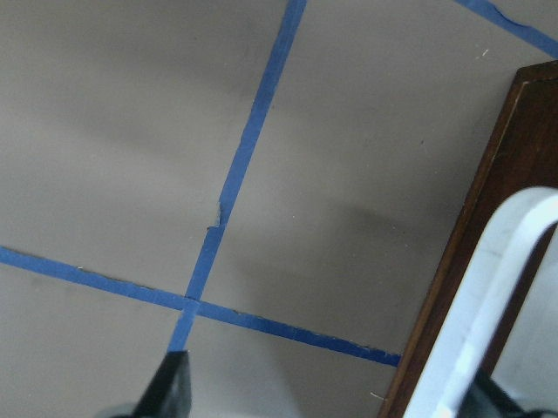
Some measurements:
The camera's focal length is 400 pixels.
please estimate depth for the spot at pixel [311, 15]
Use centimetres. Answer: about 23.9 cm
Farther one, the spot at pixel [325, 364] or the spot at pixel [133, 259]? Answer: the spot at pixel [325, 364]
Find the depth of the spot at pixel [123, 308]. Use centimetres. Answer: about 25.4 cm
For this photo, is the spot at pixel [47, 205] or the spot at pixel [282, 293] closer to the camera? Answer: the spot at pixel [47, 205]
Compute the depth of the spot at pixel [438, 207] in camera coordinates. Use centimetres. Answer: about 28.0 cm
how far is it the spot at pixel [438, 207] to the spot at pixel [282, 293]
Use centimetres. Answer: about 12.3 cm
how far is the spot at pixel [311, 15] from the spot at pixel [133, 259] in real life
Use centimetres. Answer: about 18.3 cm
